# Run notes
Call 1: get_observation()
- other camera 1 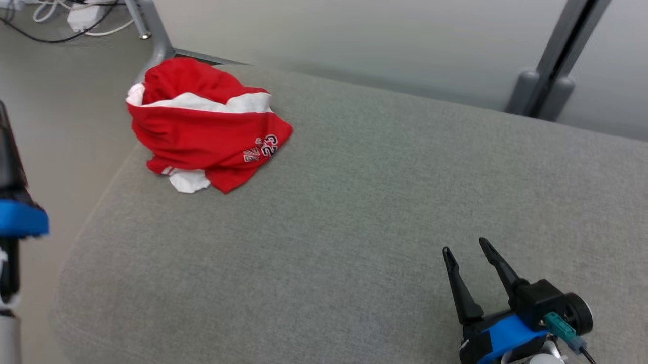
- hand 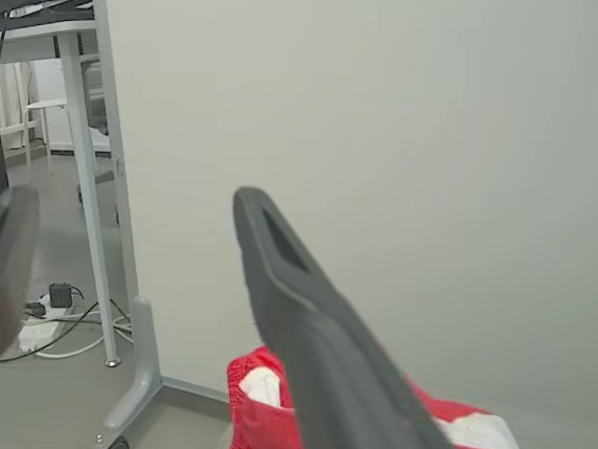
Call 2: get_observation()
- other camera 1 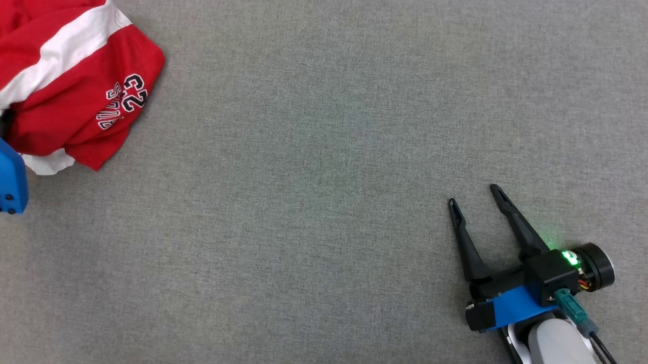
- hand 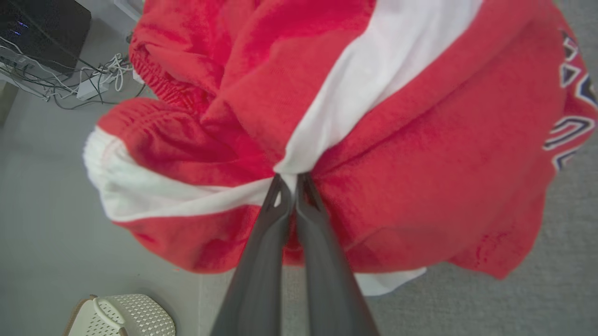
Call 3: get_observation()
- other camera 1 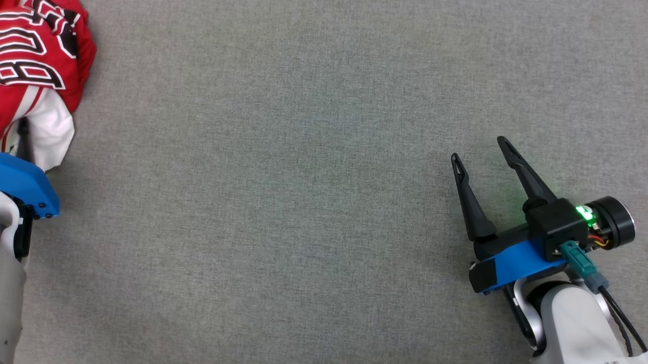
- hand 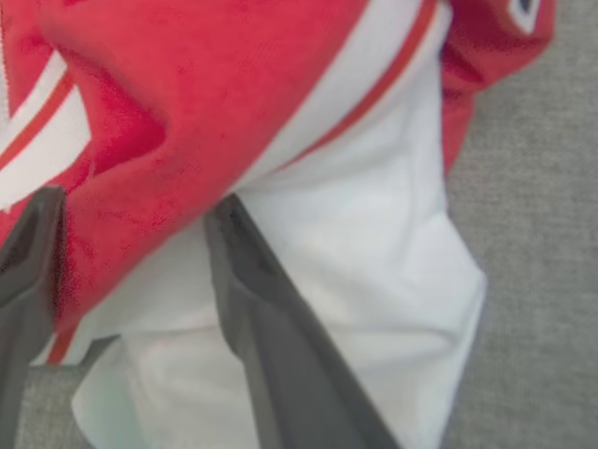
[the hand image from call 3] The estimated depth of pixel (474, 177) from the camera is 5in.
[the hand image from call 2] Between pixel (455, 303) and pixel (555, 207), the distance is 3in.
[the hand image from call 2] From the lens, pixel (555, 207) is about 4in away.
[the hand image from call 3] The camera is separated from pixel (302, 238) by 4in.
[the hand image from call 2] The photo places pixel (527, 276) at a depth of 4in.
